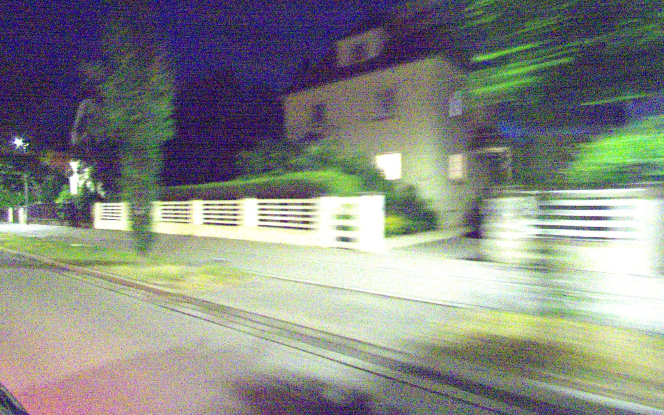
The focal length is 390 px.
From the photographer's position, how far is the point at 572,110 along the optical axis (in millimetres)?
3592

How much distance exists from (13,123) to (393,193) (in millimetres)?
18324

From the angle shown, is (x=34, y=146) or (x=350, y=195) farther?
(x=34, y=146)

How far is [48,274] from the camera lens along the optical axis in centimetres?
880

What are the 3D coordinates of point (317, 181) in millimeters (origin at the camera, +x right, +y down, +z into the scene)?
(-414, -723, 11033)

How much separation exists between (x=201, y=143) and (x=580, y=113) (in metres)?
20.1

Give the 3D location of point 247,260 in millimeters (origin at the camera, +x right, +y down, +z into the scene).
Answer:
(-2053, 1242, 9316)

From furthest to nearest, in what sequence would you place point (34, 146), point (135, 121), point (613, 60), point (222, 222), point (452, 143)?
1. point (34, 146)
2. point (452, 143)
3. point (222, 222)
4. point (135, 121)
5. point (613, 60)

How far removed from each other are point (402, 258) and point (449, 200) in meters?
9.61

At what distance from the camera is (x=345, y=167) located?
13.8 meters

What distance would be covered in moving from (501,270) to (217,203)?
994 cm

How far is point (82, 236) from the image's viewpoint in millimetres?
17793

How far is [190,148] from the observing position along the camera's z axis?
847 inches

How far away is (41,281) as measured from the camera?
7.83m

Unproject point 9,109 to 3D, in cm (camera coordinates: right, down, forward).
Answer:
(-1585, -467, 1819)

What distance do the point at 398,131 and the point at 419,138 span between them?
1.09m

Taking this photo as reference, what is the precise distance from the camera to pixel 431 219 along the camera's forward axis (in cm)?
1577

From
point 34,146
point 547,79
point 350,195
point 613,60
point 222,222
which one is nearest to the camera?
point 613,60

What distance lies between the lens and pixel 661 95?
370cm

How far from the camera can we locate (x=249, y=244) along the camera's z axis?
1194 cm

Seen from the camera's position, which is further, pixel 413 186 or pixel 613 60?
pixel 413 186

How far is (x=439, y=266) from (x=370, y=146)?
448 inches

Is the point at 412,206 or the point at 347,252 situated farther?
the point at 412,206
